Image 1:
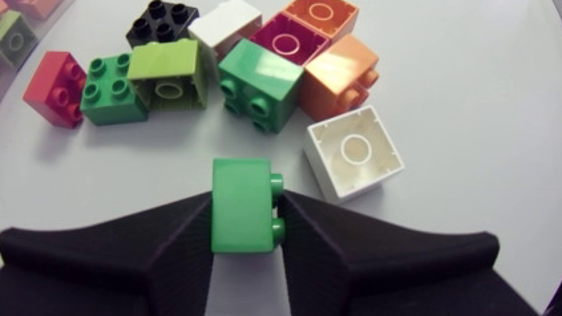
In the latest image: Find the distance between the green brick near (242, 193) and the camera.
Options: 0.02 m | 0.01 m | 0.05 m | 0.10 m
0.10 m
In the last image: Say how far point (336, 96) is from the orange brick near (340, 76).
0.01 m
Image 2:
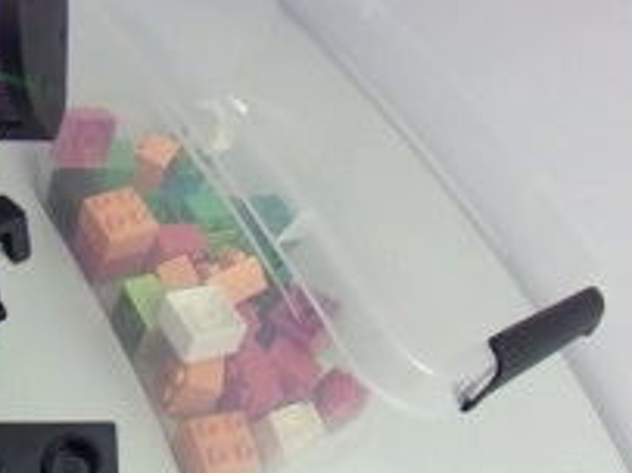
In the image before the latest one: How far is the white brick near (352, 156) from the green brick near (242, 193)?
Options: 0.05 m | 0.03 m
0.05 m
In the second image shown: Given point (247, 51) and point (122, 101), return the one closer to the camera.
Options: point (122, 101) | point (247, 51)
point (122, 101)
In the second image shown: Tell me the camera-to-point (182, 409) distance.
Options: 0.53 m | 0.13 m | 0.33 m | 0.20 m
0.33 m
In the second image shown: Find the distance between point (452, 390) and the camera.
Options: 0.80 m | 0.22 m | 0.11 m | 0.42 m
0.22 m
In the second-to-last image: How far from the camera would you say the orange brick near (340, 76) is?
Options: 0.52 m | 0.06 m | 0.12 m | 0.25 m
0.12 m
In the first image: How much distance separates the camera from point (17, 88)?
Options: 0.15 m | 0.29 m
0.15 m
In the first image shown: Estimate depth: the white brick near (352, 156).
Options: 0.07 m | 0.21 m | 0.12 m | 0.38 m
0.12 m
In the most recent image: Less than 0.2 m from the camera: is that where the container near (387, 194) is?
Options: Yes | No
No
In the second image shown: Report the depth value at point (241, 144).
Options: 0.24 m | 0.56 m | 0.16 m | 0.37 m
0.24 m
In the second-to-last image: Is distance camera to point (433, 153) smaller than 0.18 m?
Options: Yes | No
Yes
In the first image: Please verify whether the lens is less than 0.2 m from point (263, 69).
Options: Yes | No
Yes
